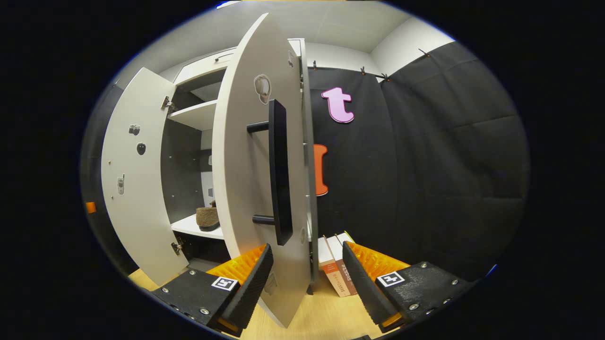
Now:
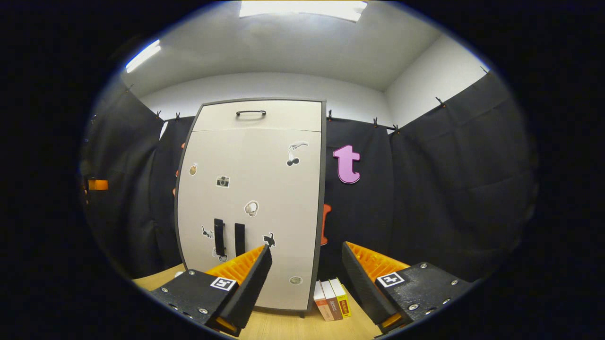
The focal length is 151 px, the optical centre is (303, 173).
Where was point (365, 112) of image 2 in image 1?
[352, 65]
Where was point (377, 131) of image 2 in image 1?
[366, 77]
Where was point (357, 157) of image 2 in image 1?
[348, 97]
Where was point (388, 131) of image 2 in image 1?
[378, 79]
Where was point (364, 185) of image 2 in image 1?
[359, 124]
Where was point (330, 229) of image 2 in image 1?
[329, 173]
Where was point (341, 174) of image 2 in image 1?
[334, 114]
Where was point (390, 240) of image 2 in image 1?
[397, 186]
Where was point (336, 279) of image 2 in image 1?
[345, 234]
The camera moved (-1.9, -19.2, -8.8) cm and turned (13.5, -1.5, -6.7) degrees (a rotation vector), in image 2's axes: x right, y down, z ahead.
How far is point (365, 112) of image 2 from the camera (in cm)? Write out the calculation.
Match in image 1: (352, 65)
Lens distortion: too large to triangulate
Depth ≈ 202.6 cm
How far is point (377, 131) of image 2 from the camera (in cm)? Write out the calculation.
Match in image 1: (366, 77)
Lens distortion: too large to triangulate
Depth ≈ 121.1 cm
